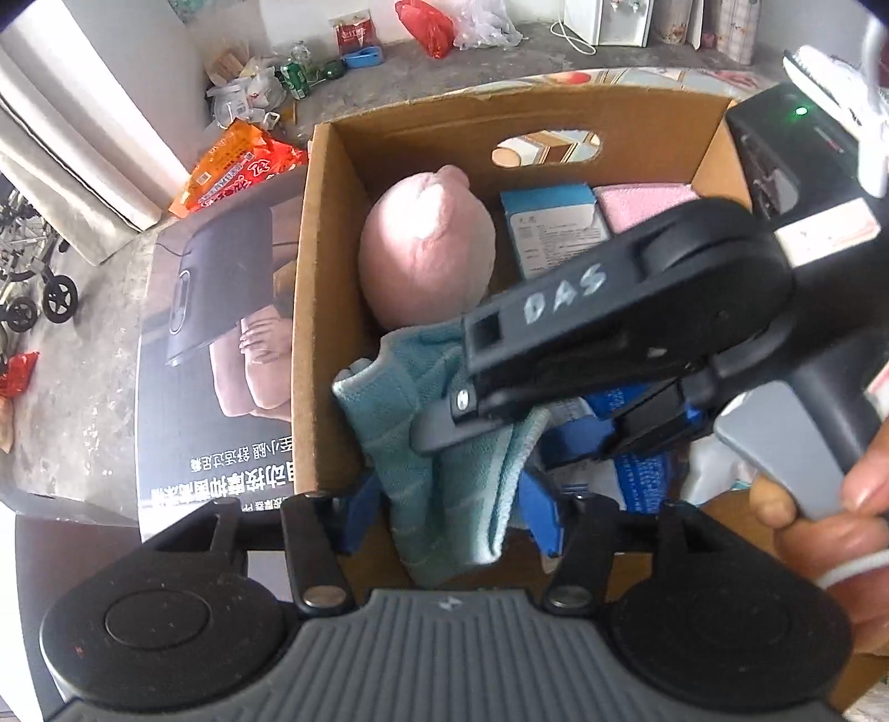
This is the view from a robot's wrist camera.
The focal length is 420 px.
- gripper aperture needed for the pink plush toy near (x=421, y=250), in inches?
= 3.1
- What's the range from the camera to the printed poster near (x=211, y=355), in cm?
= 37.2
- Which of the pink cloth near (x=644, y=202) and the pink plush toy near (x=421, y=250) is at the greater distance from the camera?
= pink cloth
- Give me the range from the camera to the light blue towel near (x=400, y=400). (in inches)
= 7.1
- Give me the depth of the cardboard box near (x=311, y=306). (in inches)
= 6.9
